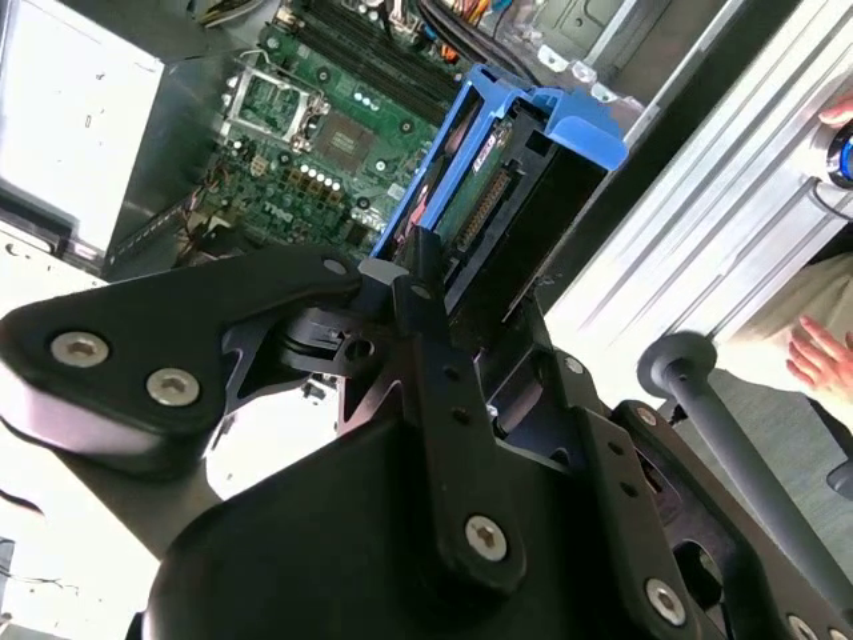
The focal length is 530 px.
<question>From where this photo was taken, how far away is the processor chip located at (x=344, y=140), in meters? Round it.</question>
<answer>0.43</answer>
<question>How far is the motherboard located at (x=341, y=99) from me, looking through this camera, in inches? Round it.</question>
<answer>16</answer>
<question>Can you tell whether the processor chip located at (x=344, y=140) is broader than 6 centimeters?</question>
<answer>no</answer>
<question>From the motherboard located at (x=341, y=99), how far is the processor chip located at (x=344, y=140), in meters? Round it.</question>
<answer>0.03</answer>
